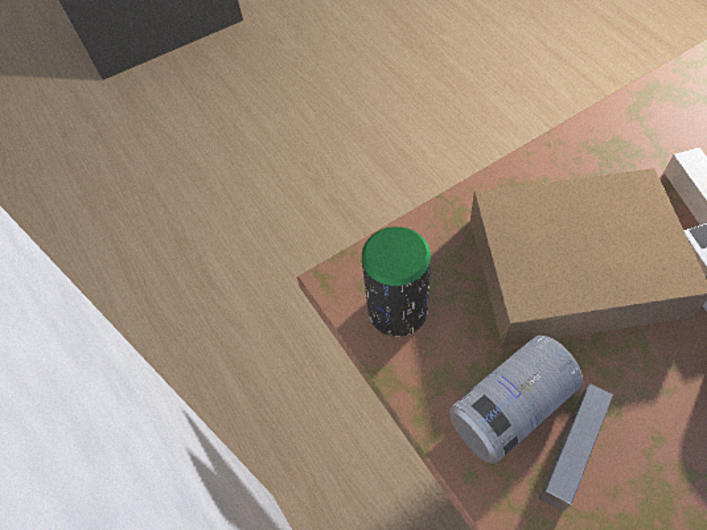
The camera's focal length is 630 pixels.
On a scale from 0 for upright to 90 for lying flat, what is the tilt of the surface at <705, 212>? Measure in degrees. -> 1
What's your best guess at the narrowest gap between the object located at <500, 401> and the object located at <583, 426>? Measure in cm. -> 0.6
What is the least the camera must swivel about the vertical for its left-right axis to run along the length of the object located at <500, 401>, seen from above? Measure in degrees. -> 37
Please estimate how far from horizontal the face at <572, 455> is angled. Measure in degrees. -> 0
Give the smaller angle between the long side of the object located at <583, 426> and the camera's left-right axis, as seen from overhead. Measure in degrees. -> 59
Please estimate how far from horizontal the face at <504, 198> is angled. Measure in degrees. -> 0
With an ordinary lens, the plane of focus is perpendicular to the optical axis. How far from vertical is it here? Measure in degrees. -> 59
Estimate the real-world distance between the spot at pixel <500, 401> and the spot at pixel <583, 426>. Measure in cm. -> 8.7
